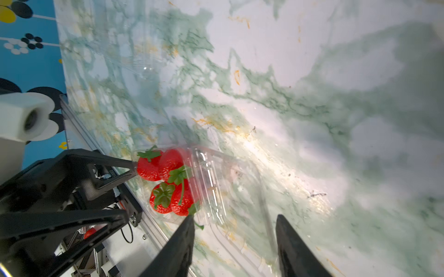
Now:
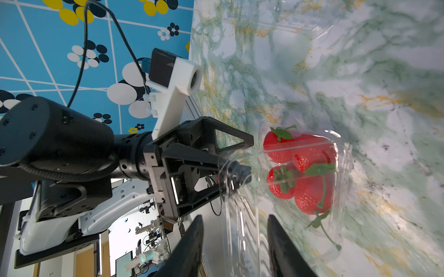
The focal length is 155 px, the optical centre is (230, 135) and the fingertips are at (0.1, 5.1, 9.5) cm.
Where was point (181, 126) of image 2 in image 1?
[23, 175]
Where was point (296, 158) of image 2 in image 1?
[161, 171]
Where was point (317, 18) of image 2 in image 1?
[157, 58]
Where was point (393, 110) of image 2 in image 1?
[208, 128]
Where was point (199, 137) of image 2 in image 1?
[65, 178]
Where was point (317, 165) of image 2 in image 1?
[174, 171]
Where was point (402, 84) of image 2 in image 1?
[207, 111]
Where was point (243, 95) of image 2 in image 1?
[125, 118]
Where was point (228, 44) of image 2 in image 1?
[101, 67]
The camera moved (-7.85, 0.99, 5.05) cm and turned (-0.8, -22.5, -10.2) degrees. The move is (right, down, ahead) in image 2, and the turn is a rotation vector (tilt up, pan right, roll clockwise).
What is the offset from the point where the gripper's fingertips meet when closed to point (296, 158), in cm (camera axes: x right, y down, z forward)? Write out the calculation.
Match in image 1: (161, 171)
Lens distortion: small
Without the rotation = (161, 171) rotated by (0.8, 22.5, 10.2) degrees = (221, 159)
Shift in x = 221 − 296 = -75 px
Pixels from centre = 221 − 230 = -9 px
Depth = (focal length × move right − pixels from centre × move ahead) ÷ shift = (155 × (-7.85) − (-9) × 5.05) ÷ (-75) = (-1216.75 − (-45.45)) ÷ (-75) = -1171.3 ÷ (-75) = 15.6 cm
Right of the camera ≈ 6.6 cm
Down from the camera ≈ 2.1 cm
From the fingertips = (right, down, depth) − fingertips = (6.6, 2.1, 15.6) − (0.1, 5.1, 9.5) = (6.5, -3.0, 6.1) cm
Would the fingertips close on that exact spot? no
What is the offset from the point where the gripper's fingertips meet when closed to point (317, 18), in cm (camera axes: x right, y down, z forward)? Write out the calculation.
Match in image 1: (157, 58)
Lens distortion: small
Without the rotation = (157, 58) rotated by (0.8, 22.5, 10.2) degrees = (236, 56)
Shift in x = 236 − 317 = -81 px
Pixels from centre = 236 − 230 = 6 px
Depth = (focal length × move right − pixels from centre × move ahead) ÷ shift = (155 × (-7.85) − 6 × 5.05) ÷ (-81) = (-1216.75 − 30.3) ÷ (-81) = -1247.05 ÷ (-81) = 15.4 cm
Right of the camera ≈ 8.7 cm
Down from the camera ≈ -10.9 cm
From the fingertips = (right, down, depth) − fingertips = (8.7, -10.9, 15.4) − (0.1, 5.1, 9.5) = (8.6, -16.0, 5.9) cm
Would the fingertips close on that exact spot? no
